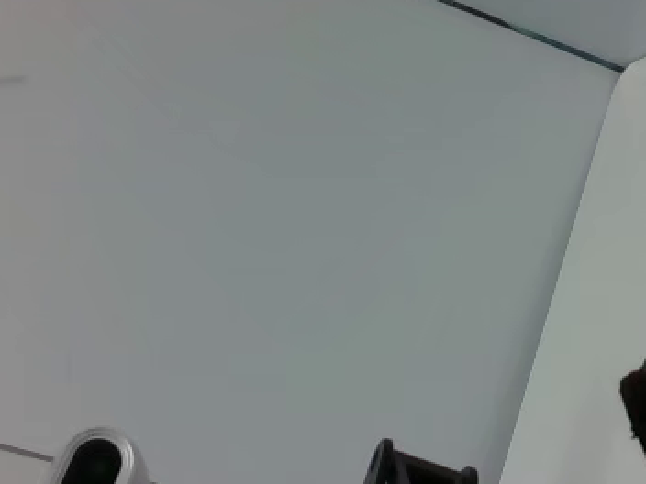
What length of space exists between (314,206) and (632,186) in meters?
0.225

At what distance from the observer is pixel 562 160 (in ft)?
2.746

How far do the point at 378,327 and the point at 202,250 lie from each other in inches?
5.43

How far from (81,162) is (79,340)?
0.119 meters

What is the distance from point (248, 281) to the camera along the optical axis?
0.787 m

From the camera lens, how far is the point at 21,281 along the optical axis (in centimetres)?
75.5

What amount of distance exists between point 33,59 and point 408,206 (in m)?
0.276

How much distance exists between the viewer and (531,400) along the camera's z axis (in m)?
0.814

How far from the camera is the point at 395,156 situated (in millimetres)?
810

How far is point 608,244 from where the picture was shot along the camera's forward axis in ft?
2.515

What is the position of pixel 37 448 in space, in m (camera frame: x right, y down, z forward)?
(-0.185, 0.135, 0.755)

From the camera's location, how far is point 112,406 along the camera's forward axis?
76.5 cm

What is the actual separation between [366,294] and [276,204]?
0.302ft

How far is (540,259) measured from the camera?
0.833 meters

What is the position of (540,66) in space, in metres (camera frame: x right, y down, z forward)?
(0.165, -0.134, 0.832)

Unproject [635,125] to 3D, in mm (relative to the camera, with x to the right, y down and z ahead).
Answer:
(225, -84, 784)

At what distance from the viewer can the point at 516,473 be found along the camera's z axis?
80.2 centimetres

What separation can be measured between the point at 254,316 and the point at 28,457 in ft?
0.562
